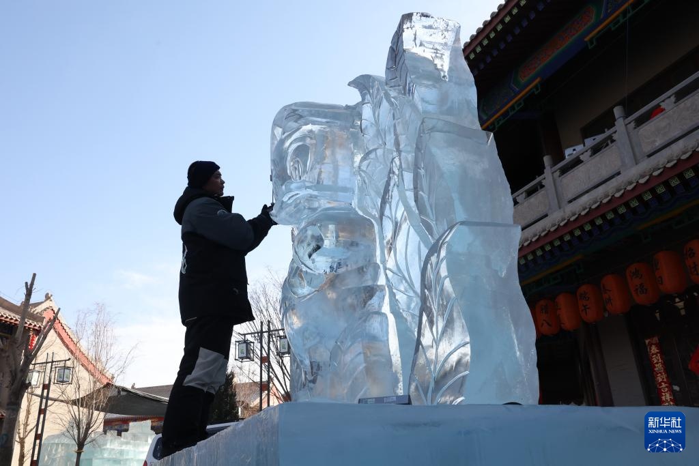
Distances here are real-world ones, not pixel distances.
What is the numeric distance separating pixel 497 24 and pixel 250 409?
18.0 m

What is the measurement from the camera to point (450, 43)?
1.54 meters

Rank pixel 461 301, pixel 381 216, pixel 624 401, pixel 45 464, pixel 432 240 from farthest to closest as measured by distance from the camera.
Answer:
pixel 45 464 > pixel 624 401 > pixel 381 216 > pixel 432 240 > pixel 461 301

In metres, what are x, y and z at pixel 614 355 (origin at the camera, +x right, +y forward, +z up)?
(3.16, 6.70, -1.46)

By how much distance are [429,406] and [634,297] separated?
5.74 m

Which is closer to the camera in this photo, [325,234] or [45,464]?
[325,234]

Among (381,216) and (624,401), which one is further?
(624,401)

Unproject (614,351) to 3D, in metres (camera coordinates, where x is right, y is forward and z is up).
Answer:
(3.16, 6.72, -1.41)

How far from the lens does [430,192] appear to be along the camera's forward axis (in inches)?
53.3

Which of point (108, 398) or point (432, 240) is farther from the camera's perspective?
point (108, 398)

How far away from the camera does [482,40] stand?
7.59 meters

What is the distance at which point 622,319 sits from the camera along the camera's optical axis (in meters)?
6.60

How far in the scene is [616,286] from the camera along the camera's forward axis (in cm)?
604

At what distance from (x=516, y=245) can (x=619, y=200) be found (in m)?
4.54

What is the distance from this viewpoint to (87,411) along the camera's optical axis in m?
15.3

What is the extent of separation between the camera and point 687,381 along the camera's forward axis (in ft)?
18.8

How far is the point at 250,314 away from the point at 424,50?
1.08 metres

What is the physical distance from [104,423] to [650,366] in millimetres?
23235

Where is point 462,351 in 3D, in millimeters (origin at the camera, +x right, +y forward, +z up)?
(232, 1153, -244)

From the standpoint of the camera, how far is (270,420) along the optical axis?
814 millimetres

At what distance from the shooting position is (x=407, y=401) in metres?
1.07

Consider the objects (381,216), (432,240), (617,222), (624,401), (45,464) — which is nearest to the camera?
(432,240)

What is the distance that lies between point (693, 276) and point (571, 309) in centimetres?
172
